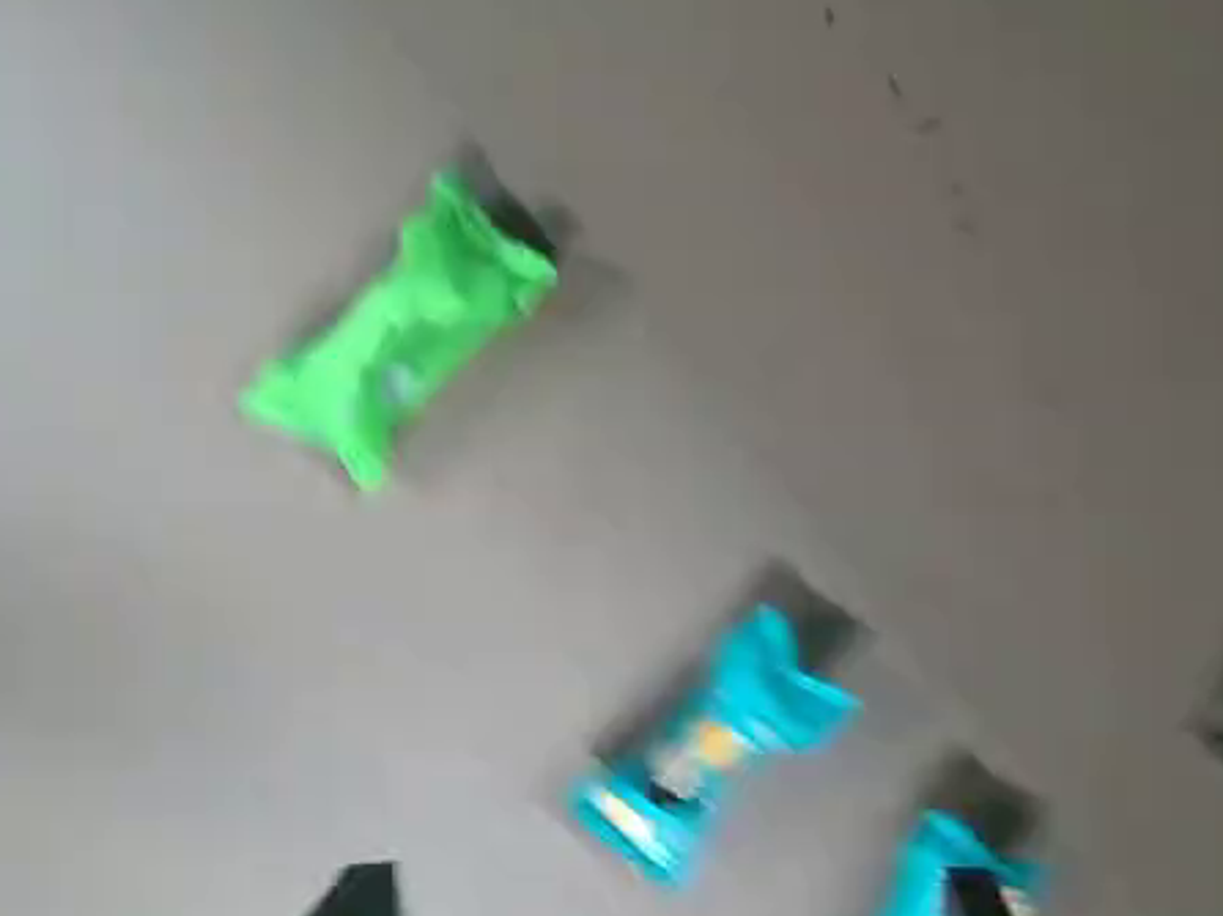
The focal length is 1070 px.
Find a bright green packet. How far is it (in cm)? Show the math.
Pixel: (462, 281)
Opposite edges: (308, 442), (495, 228)
Size in pixels = √((495 - 308)² + (442 - 228)²) = 284 px
True size ≈ 11.2 cm
Depth = focal length · true size / size in pixels = 1070 · 11.2 / 284 = 42.2 cm
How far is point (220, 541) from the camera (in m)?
0.437
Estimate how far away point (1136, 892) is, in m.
0.463
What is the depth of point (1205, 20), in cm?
39.9
